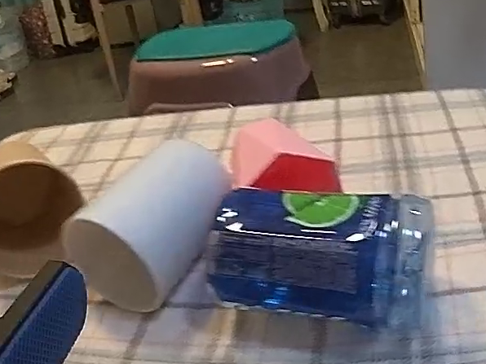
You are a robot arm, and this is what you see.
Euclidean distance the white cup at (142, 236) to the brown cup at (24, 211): 17.8 cm.
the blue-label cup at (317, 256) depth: 22.4 cm.
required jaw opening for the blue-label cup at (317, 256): 6.2 cm.
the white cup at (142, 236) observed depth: 25.6 cm.
